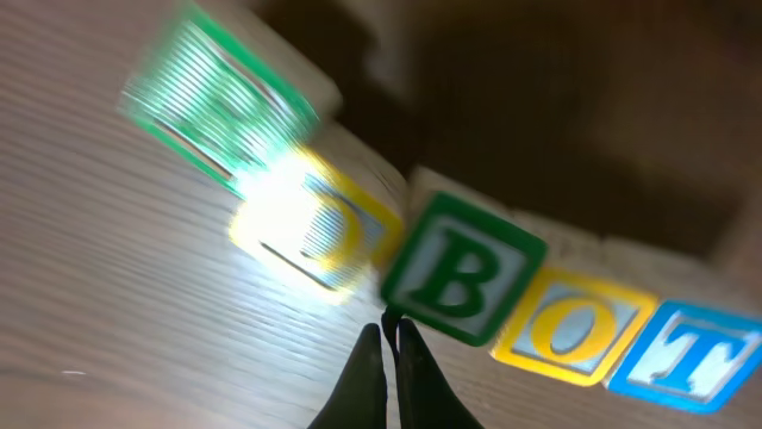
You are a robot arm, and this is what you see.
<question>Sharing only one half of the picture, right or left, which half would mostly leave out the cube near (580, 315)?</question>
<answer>Left.</answer>
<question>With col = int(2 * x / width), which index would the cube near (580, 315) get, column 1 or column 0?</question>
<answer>Column 1.</answer>
